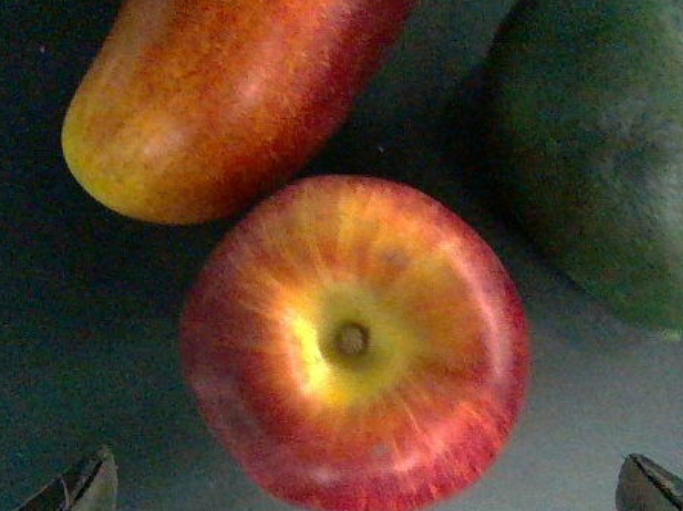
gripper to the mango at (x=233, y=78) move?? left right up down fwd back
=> 2.6 cm to the left, 5.3 cm up and 6.3 cm forward.
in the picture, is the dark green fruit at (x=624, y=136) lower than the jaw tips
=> No.
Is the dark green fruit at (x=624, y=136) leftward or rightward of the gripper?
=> Right.
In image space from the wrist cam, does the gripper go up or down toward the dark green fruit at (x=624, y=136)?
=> Up.
